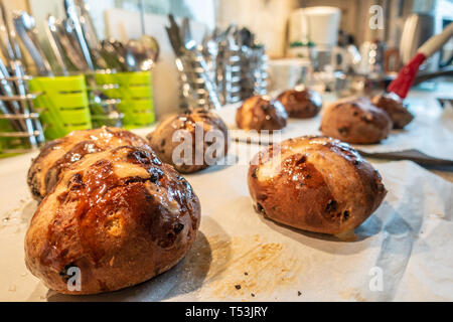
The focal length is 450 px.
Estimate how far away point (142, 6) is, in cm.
79.1
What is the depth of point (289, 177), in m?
0.456
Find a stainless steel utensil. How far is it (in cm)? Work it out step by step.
Location: (31, 41)
Edges: (18, 12), (47, 75)
Span in the image = √((47 − 18)² + (75 − 12)²) = 69 px
True span ≈ 9.5 cm
Depth = focal length × true span / span in the image = 450 × 9.5 / 69 = 62.0 cm
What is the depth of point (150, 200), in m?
0.384
